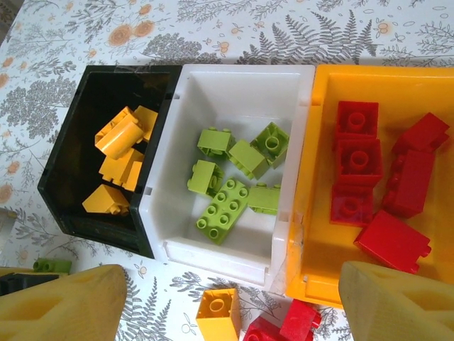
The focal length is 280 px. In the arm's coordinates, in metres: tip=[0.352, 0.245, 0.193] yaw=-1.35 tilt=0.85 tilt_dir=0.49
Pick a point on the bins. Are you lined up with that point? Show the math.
Bins: at (241, 88)
Going straight down, the gripper lands at: (281, 276)
Error right in the image ≈ -0.021 m
Error up in the image ≈ 0.165 m
Image right, in the arm's axes = (cos(yaw), sin(yaw)) = (cos(-1.35), sin(-1.35)) = (0.219, -0.976)
Image up, in the arm's axes = (-sin(yaw), cos(yaw)) = (0.976, 0.219)
Move = error right × image right + error up × image up = -0.021 × (0.219, -0.976) + 0.165 × (0.976, 0.219) = (0.156, 0.057) m
Target = tip + move = (0.352, 0.245) + (0.156, 0.057) = (0.508, 0.302) m
Length of the move = √(0.156² + 0.057²) = 0.166 m
Lined up (within 0.02 m)? 0.166 ≥ 0.02, so no
